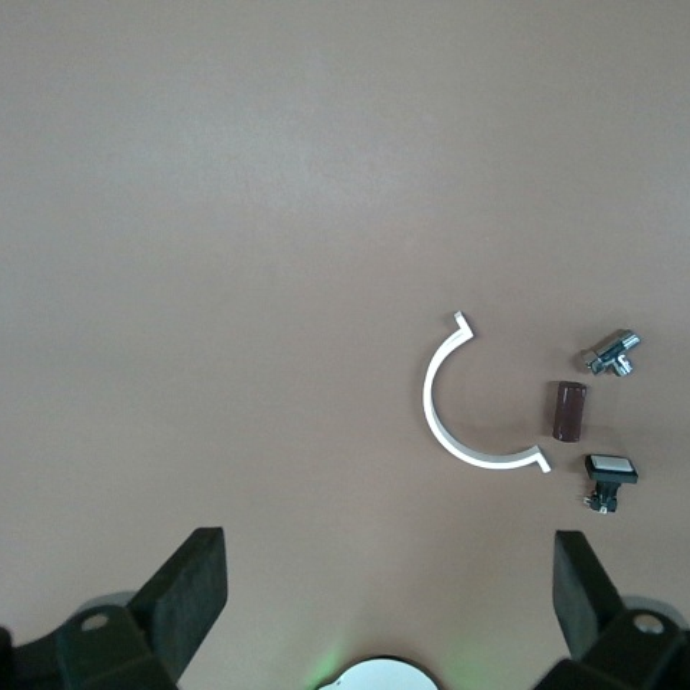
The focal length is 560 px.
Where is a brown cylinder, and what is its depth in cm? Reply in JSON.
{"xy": [571, 394], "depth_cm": 59.0}
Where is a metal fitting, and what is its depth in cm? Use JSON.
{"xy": [610, 355], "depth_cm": 58.2}
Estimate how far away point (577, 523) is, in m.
0.64
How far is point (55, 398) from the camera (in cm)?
65.0
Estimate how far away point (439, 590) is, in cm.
67.1
